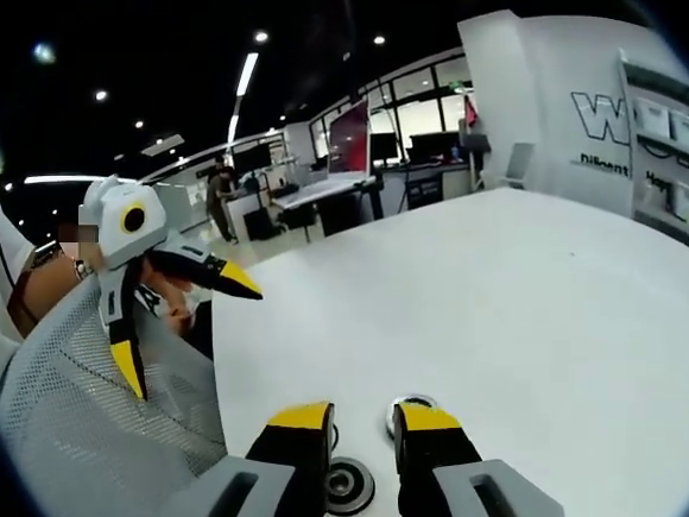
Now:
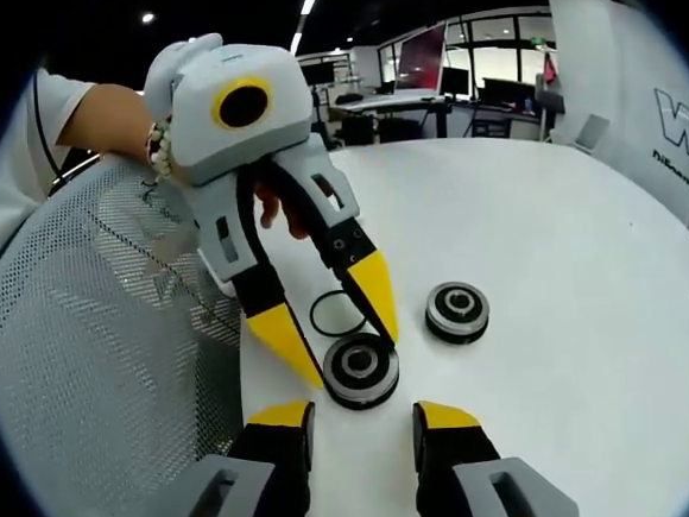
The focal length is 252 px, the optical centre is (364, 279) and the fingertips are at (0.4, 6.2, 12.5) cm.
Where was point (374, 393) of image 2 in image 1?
[357, 504]
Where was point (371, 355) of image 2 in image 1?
[347, 476]
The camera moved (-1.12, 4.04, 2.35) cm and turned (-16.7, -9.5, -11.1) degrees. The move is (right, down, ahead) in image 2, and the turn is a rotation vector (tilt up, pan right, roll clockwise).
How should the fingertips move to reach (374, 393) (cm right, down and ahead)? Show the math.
Same point in image 1: (357, 504)
Lens distortion: too large to triangulate
Estimated depth ≈ 12.0 cm
Right of the camera ≈ 0.5 cm
Down from the camera ≈ 5.9 cm
Offset = (right, down, depth) - fingertips = (0.5, 5.9, 12.0) - (0.4, 6.2, 12.5) = (0.1, -0.3, -0.5) cm
Between the fingers? yes
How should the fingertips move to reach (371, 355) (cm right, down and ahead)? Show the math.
Same point in image 1: (347, 476)
Lens distortion: too large to triangulate
Estimated depth ≈ 13.3 cm
Right of the camera ≈ 0.4 cm
Down from the camera ≈ 4.2 cm
Offset = (right, down, depth) - fingertips = (0.4, 4.2, 13.3) - (0.4, 6.2, 12.5) = (0.0, -2.0, 0.8) cm
Between the fingers? no
